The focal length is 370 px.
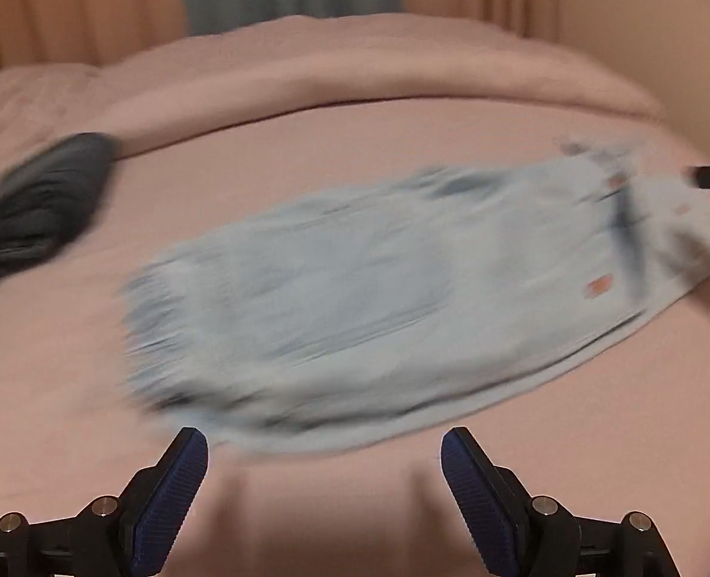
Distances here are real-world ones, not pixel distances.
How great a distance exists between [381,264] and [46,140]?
684 millimetres

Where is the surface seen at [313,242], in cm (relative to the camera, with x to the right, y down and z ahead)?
(-2.6, -3.0, 23.3)

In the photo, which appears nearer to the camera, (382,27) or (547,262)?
(547,262)

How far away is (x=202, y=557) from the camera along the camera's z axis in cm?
11.6

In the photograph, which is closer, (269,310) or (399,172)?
(269,310)

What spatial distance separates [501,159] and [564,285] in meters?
0.194

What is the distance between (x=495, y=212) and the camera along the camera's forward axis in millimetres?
254

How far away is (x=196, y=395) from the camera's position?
161 mm

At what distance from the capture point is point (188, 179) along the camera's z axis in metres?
0.360

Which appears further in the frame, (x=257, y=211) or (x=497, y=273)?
(x=257, y=211)

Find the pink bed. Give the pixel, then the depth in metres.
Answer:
(329, 176), 0.329 metres

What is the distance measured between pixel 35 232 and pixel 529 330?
40.8cm

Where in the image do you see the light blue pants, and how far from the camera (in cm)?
(389, 307), 19.1 cm

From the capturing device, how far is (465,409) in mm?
149

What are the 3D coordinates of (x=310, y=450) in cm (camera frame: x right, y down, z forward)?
(-1.9, 7.2, 15.0)

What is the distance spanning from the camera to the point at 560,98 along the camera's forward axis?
499 mm

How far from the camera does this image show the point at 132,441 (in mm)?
150

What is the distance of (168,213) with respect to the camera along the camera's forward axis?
1.030ft

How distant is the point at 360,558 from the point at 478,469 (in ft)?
0.257
